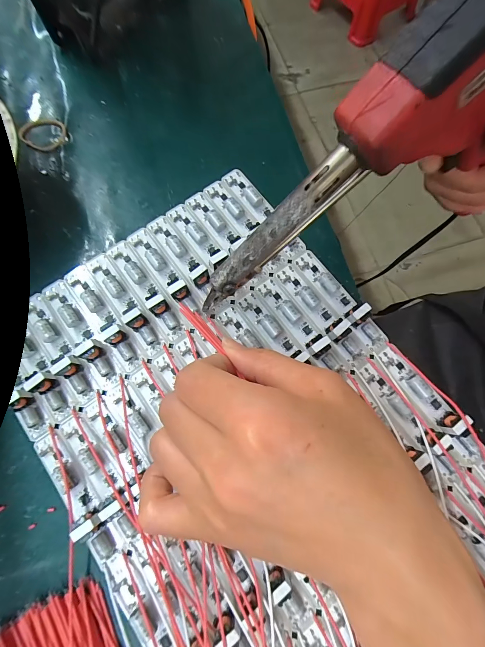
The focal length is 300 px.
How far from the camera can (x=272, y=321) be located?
17.5cm

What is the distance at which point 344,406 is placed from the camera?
114 mm

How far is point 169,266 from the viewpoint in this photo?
191 mm

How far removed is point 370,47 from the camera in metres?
1.296

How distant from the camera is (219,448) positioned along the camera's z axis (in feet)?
0.334

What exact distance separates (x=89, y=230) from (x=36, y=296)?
0.054 metres

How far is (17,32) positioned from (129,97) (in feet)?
0.409

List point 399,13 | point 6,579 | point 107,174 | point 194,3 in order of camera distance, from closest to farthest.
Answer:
point 6,579, point 107,174, point 194,3, point 399,13

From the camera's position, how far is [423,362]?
1.060 feet

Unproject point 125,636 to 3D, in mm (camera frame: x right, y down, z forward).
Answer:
(-54, 146, 141)

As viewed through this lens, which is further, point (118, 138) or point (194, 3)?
point (194, 3)

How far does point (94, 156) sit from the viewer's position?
0.218 metres

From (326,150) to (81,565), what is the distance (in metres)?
1.354

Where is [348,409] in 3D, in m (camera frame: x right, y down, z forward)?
(0.040, 0.032, 0.114)

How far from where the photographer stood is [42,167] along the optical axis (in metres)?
0.213

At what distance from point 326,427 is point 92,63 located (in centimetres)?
31.0

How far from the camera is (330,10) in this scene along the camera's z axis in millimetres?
1383

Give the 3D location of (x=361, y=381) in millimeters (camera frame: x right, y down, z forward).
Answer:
(68, 33, 174)

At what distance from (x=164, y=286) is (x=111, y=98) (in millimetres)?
162

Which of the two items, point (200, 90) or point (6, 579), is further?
point (200, 90)

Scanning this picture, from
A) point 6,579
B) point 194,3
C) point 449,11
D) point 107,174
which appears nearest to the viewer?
point 449,11

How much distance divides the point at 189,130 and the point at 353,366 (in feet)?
0.674

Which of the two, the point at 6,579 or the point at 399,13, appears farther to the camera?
the point at 399,13
